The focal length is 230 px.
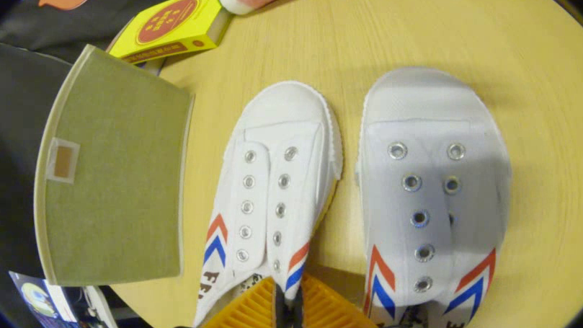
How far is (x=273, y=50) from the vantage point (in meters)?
0.223

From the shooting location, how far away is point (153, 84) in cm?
21.7

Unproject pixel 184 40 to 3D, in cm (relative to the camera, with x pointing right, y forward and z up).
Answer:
(-15.2, 25.7, 20.2)

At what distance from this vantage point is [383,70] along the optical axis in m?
0.165

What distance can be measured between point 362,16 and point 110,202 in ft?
1.075

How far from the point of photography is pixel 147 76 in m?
0.208

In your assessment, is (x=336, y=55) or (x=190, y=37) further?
(x=190, y=37)

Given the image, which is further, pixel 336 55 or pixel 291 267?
pixel 336 55

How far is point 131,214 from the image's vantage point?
186 mm

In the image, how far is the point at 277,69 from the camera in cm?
21.3

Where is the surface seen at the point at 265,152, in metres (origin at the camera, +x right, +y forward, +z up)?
(-0.017, 0.151, 0.009)

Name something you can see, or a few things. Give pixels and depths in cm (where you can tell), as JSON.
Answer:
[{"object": "table", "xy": [548, 125]}, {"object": "storage box", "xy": [115, 169], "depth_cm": 17.7}]

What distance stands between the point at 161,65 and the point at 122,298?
523 mm

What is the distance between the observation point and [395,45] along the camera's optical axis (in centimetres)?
16.4

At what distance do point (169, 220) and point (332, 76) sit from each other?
234 millimetres

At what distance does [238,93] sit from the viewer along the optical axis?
0.747ft

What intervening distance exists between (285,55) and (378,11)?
0.385 ft
